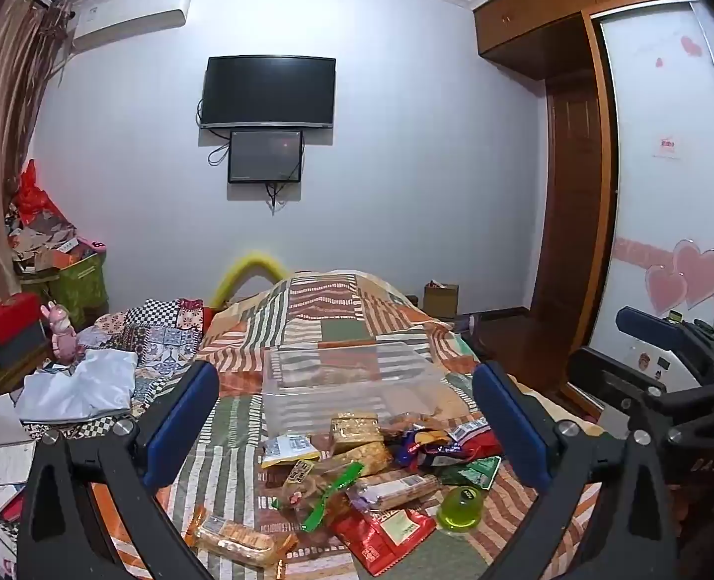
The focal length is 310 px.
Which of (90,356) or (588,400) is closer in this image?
(90,356)

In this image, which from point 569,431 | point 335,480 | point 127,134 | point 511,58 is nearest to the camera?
point 569,431

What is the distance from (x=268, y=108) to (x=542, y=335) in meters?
2.431

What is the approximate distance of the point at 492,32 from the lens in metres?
1.370

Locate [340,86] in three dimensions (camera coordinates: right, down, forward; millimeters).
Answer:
(-86, -1170, 1474)

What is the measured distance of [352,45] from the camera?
1.396 metres

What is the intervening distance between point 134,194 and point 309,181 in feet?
3.436

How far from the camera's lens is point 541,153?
6.437 ft

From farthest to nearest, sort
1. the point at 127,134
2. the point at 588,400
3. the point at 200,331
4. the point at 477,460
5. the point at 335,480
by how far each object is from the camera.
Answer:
the point at 127,134 > the point at 588,400 > the point at 200,331 > the point at 477,460 > the point at 335,480

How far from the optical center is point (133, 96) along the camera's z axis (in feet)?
3.741

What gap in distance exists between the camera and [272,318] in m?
0.758

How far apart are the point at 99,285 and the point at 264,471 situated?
1.728 m

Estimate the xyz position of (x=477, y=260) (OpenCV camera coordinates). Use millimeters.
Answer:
(871, -207, 2086)

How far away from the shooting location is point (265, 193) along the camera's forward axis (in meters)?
1.568

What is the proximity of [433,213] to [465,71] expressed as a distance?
1.078 m

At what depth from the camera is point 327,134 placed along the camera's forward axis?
1.554 metres

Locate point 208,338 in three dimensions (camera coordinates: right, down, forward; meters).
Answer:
(-0.465, 0.157, 0.876)

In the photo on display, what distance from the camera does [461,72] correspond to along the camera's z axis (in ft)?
5.286

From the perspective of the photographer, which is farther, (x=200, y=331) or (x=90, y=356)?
(x=200, y=331)

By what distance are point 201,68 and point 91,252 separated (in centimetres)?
124.1

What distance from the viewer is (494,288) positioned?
2220 millimetres

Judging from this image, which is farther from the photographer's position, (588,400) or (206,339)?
(588,400)

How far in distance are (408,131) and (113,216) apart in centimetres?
186.0
